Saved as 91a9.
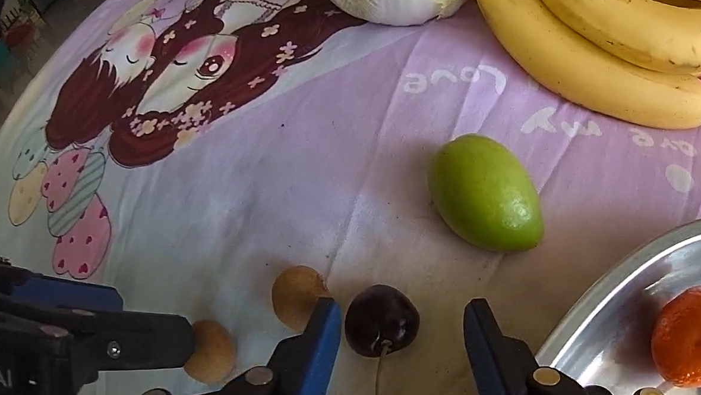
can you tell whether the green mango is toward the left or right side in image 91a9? right
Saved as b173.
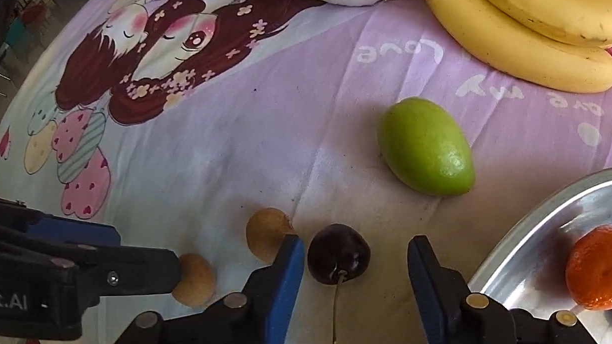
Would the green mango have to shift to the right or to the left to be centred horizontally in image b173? left
